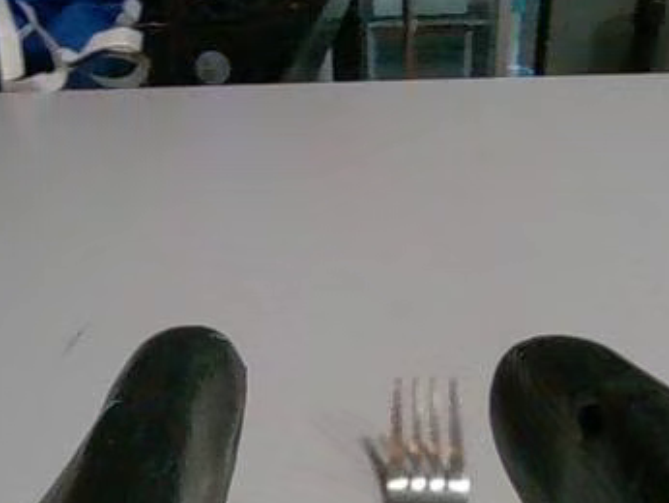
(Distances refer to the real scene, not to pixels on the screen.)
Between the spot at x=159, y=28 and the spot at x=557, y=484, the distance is 969 millimetres.
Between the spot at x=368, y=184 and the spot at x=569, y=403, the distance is 396 millimetres.
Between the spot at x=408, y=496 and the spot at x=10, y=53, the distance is 677 millimetres.
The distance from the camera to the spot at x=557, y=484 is 86 millimetres.
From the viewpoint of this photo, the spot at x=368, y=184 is 475 millimetres away.
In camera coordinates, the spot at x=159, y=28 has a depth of 975 millimetres.
